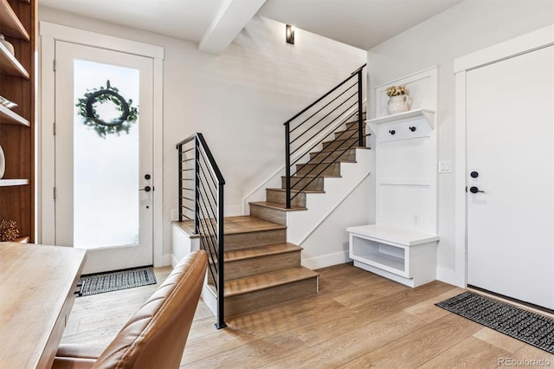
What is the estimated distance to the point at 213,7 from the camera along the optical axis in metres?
2.73

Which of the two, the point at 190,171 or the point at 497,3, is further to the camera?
the point at 190,171

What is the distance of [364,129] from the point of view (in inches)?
153

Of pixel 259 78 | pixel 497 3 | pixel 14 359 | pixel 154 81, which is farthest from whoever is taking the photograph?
pixel 259 78

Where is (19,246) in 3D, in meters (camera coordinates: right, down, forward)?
(-1.12, 0.27, 1.27)

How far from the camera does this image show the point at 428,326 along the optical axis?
2004mm

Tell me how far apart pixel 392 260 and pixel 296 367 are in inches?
75.2

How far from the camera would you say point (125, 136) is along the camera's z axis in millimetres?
3096

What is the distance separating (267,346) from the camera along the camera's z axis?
1.79 m

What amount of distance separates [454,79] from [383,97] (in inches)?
33.3

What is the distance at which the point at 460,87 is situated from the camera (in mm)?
2719

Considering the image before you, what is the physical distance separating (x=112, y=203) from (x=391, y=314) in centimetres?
284

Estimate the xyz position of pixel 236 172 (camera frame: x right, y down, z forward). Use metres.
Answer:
(-0.52, -0.15, 3.73)

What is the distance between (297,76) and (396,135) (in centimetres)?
168

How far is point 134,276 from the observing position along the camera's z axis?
294cm

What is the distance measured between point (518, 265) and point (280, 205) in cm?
220

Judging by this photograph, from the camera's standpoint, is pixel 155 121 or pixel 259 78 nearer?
pixel 155 121

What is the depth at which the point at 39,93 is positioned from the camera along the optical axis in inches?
107

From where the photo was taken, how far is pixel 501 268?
97.3 inches

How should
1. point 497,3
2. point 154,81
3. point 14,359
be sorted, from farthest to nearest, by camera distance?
point 154,81, point 497,3, point 14,359

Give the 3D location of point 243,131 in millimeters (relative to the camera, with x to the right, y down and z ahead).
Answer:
(-431, -689, 3762)

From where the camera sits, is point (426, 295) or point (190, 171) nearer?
point (426, 295)

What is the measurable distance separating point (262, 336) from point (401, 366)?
0.84 meters
